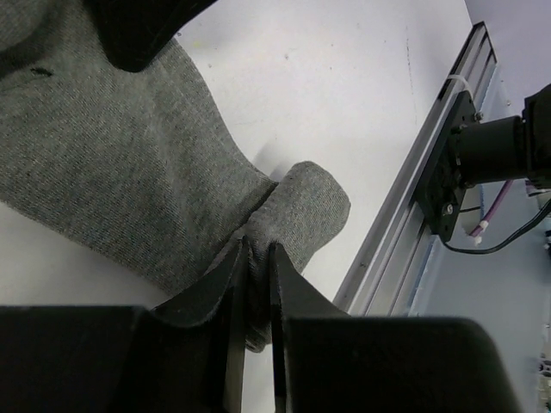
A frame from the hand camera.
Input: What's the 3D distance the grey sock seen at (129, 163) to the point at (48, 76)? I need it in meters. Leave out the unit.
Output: 0.039
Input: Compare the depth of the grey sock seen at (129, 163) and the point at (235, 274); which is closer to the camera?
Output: point at (235, 274)
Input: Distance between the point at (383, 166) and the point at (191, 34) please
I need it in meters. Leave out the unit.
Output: 0.182
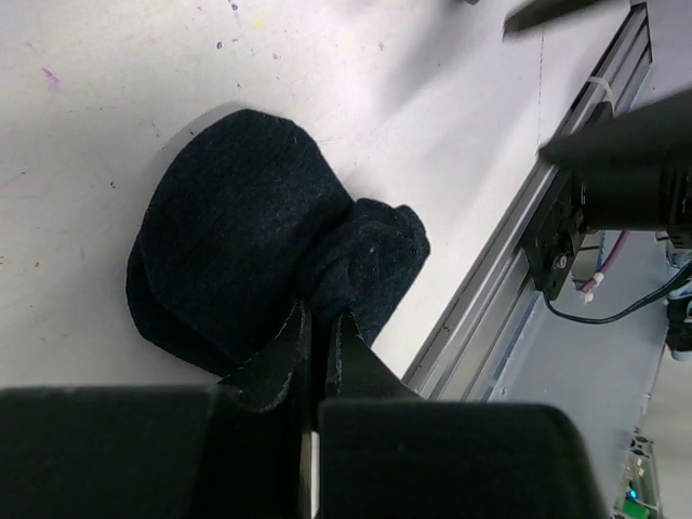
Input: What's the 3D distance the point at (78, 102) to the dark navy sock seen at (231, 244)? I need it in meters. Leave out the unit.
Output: 0.056
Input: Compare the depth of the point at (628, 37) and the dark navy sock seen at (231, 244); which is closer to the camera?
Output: dark navy sock seen at (231, 244)
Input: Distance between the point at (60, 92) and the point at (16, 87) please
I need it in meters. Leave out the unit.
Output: 0.009
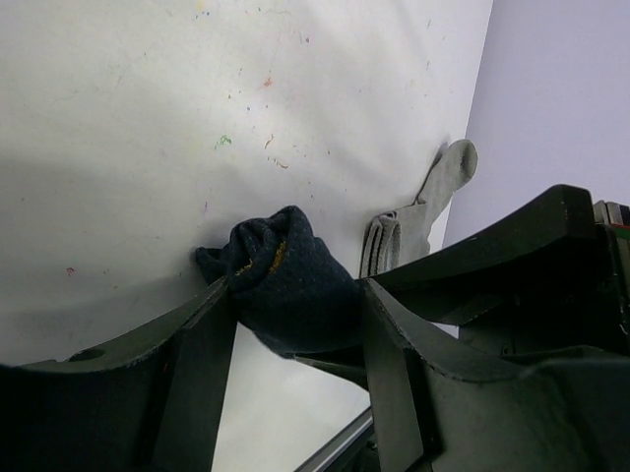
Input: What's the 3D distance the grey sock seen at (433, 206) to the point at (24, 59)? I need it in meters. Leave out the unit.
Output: 0.447
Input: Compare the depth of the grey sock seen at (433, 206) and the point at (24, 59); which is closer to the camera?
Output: point at (24, 59)
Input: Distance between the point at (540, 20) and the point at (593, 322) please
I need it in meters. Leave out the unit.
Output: 0.685
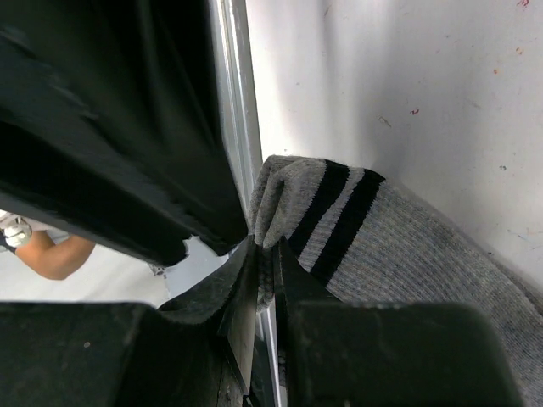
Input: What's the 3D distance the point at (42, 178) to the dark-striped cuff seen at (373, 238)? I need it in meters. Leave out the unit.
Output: 0.115
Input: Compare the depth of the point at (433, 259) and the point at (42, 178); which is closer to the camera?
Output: point at (42, 178)
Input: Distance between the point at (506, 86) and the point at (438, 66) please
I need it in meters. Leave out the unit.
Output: 0.023
